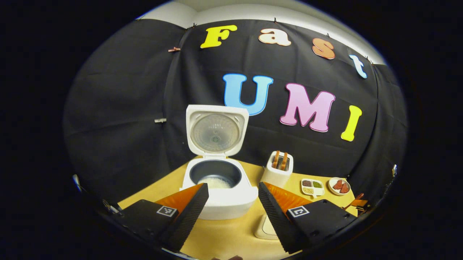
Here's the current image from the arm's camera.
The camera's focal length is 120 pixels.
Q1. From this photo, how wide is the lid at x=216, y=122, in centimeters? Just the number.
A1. 23.8

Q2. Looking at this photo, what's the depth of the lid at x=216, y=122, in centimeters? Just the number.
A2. 44.1

